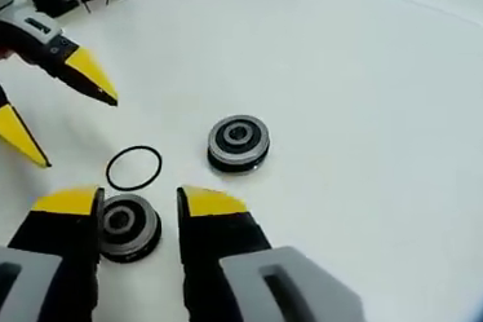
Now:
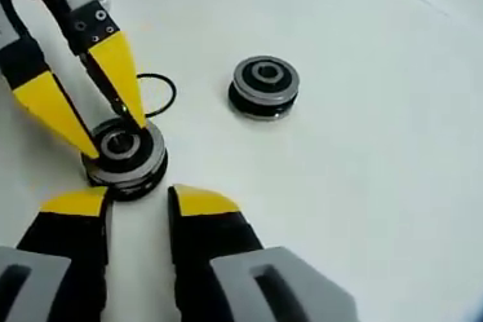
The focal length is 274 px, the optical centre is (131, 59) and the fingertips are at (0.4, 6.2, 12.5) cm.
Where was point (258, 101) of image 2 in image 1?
[234, 162]
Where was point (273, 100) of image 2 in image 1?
[246, 158]
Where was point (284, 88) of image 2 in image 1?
[256, 145]
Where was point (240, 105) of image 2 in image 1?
[219, 166]
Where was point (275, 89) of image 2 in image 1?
[247, 148]
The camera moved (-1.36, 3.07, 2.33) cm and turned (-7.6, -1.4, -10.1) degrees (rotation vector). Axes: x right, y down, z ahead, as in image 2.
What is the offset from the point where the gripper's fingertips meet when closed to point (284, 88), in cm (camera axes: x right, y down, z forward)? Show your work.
Match in image 1: (256, 145)
Lens distortion: too large to triangulate
Depth ~ 14.0 cm
Right of the camera ~ 8.9 cm
Down from the camera ~ 1.7 cm
From the fingertips = (right, down, depth) - fingertips = (8.9, 1.7, 14.0) - (0.4, 6.2, 12.5) = (8.5, -4.5, 1.5) cm
Between the fingers? no
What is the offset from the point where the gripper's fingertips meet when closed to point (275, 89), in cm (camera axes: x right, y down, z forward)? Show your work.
Match in image 1: (247, 148)
Lens distortion: too large to triangulate
Depth ~ 14.1 cm
Right of the camera ~ 8.3 cm
Down from the camera ~ 1.7 cm
From the fingertips = (right, down, depth) - fingertips = (8.3, 1.7, 14.1) - (0.4, 6.2, 12.5) = (7.9, -4.5, 1.6) cm
Between the fingers? no
